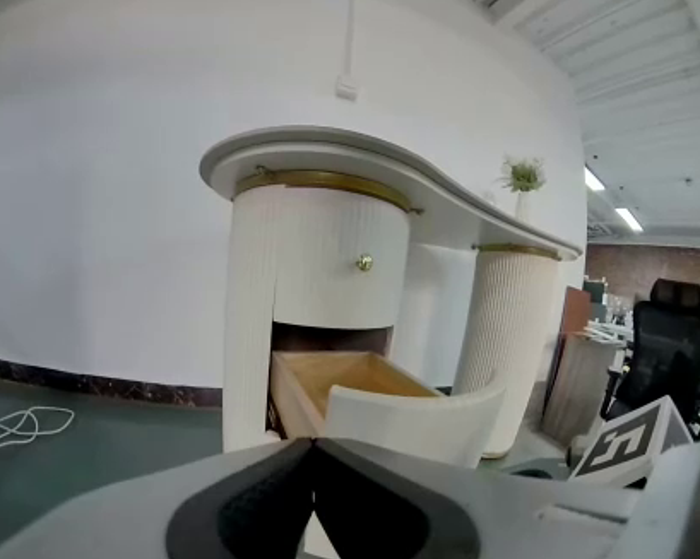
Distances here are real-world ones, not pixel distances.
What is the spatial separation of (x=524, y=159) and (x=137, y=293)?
59.79 inches

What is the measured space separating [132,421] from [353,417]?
3.081ft

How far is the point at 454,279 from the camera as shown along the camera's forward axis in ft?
3.827

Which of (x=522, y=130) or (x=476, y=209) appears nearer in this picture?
(x=476, y=209)

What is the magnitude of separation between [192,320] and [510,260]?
1.092m

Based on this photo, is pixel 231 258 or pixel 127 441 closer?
pixel 231 258

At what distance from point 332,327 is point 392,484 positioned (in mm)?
354

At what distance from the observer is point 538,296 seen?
763 mm

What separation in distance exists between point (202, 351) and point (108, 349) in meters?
0.384

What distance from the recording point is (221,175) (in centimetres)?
42.9

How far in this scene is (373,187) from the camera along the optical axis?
1.417 feet

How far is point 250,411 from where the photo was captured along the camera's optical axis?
1.393 ft

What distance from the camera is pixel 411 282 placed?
1.090 meters

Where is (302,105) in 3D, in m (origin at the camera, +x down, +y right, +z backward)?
(-0.689, -0.166, -0.925)

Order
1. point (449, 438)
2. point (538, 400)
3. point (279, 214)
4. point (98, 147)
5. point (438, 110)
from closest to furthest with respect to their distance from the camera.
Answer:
point (449, 438)
point (279, 214)
point (98, 147)
point (438, 110)
point (538, 400)

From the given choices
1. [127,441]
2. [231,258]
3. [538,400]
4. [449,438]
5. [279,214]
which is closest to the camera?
[449,438]

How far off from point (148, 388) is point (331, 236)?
94.1 centimetres

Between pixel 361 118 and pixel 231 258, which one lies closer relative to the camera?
pixel 231 258

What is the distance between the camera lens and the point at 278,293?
40.7 cm

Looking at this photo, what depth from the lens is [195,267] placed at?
2.664ft

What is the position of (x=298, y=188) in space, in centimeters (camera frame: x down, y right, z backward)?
(-14.6, -7.9, -40.3)

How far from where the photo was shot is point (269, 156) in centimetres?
35.6

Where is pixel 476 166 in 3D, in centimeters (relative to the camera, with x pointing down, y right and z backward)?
(-56.5, 63.0, -122.2)
